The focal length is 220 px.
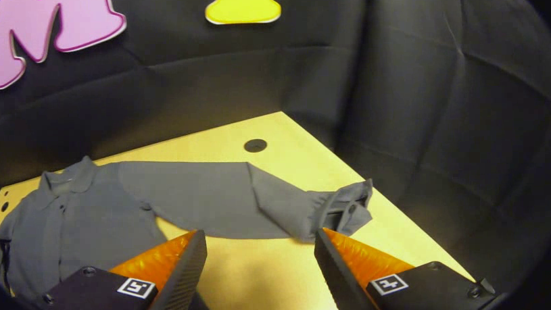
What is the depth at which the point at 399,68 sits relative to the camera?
48.0 cm

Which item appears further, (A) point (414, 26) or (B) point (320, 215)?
(A) point (414, 26)

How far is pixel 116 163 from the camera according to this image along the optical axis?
1.423 ft

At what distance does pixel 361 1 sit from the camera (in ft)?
1.420

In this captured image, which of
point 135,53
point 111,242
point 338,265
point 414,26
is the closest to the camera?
point 338,265

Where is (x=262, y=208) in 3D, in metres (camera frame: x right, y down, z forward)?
(-0.020, 0.100, 0.347)

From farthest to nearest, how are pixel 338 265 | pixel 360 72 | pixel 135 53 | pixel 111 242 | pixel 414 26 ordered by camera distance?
1. pixel 360 72
2. pixel 414 26
3. pixel 135 53
4. pixel 111 242
5. pixel 338 265

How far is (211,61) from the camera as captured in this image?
42.5 centimetres

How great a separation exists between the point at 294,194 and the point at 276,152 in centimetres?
16.7

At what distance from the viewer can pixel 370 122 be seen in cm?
61.5

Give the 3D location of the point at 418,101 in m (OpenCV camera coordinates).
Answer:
(0.403, -0.157, 0.490)

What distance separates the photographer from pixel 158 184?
39.3 centimetres

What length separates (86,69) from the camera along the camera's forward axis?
0.271m

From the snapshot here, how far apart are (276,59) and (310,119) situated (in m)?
0.265

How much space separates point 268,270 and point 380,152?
0.537 metres

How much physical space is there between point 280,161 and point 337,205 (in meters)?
0.198

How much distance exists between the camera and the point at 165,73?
0.387 metres

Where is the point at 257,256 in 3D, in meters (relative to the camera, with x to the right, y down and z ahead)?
(-0.021, 0.163, 0.276)

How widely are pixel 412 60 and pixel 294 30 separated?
330 mm

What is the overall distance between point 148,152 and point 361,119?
0.628 m

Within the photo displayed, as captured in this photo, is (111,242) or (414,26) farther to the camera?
(414,26)

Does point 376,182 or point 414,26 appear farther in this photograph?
point 376,182

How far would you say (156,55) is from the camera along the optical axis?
13.55 inches
